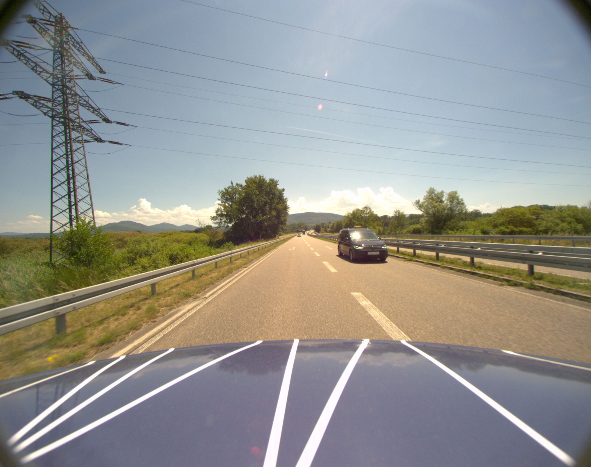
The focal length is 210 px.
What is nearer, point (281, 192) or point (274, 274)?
point (274, 274)

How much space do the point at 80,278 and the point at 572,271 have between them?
1540 cm

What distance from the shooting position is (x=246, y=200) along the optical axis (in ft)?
156

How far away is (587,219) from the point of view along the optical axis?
2746 cm

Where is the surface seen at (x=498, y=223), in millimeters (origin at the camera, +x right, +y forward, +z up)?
(32094, 33046, 2028)

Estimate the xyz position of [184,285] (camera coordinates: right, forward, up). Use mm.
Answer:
(-3674, 6803, -1633)

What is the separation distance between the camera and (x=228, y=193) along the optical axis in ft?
154

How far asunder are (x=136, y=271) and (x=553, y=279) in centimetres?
1662

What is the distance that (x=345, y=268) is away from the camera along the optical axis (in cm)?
966

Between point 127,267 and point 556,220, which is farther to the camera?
point 556,220

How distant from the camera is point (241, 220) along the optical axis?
48.1m

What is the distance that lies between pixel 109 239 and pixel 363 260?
1450cm

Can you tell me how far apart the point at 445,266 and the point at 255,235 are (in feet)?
157

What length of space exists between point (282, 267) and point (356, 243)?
18.0 feet

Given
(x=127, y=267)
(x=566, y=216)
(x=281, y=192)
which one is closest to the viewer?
(x=127, y=267)

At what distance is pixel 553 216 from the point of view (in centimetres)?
3075

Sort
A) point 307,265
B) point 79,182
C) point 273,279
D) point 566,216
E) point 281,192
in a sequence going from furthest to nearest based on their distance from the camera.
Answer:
point 281,192 > point 566,216 > point 79,182 > point 307,265 > point 273,279

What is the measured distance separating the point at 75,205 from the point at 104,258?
577 inches

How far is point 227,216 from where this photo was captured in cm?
4675

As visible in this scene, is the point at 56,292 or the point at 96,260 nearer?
the point at 56,292

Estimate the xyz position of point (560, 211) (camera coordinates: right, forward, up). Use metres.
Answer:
(38.90, 30.62, 3.64)

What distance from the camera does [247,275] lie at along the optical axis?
8594mm

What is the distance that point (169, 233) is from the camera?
4137 cm
